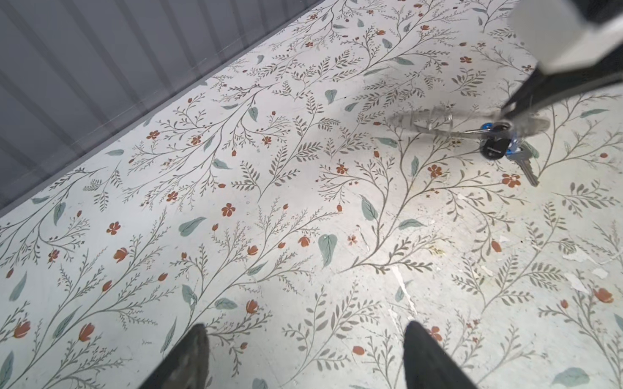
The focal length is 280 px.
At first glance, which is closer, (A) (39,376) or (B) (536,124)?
(A) (39,376)

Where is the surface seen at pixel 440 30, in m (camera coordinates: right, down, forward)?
(0.217, -0.261, 0.471)

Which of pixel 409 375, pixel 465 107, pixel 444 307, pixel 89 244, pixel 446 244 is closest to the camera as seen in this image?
pixel 409 375

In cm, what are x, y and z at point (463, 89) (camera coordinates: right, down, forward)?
(20.9, -13.7, 39.1)

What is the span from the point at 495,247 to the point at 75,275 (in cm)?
43.7

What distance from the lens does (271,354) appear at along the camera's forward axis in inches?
9.92

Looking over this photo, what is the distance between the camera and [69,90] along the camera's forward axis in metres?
0.389

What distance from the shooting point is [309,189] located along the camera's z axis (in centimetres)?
33.6

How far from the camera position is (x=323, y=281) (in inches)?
10.99

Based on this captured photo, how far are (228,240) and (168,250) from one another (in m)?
0.067

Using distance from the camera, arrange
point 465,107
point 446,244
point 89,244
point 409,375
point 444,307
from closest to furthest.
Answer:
point 409,375 < point 444,307 < point 446,244 < point 89,244 < point 465,107

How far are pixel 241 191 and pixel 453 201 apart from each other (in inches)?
9.42

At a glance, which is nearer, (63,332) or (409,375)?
(409,375)

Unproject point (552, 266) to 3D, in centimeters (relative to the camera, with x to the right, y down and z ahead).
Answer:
(21.3, 5.9, 26.2)

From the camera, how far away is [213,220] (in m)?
0.329

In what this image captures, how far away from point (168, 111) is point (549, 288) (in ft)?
1.688

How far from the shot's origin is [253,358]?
252 mm

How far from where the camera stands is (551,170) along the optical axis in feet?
1.017

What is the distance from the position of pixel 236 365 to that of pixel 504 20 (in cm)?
59.5

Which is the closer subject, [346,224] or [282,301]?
[282,301]

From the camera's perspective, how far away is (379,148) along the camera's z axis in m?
0.356

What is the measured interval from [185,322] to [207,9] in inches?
17.82

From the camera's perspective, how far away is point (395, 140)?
359 millimetres
